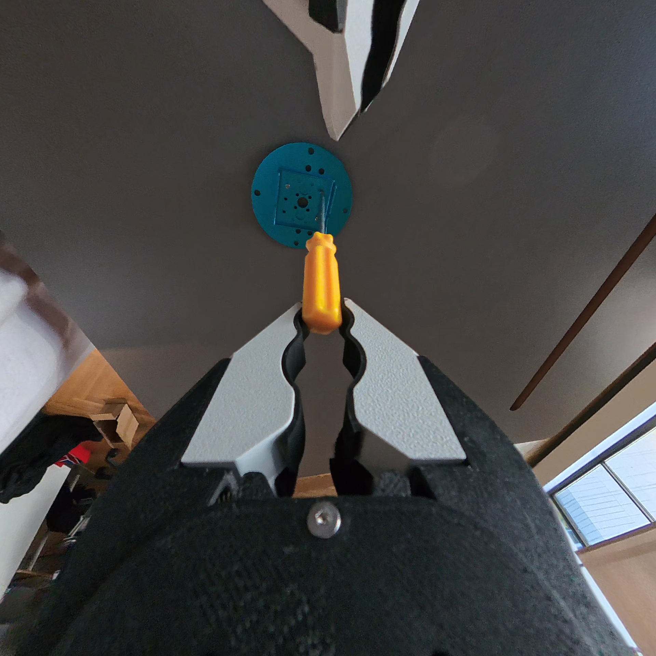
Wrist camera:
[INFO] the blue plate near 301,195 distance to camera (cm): 22
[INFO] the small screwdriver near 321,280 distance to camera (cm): 13
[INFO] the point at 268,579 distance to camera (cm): 4
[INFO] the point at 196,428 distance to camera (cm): 7
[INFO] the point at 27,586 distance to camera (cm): 211
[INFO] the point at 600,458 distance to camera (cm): 344
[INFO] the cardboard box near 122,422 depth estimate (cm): 200
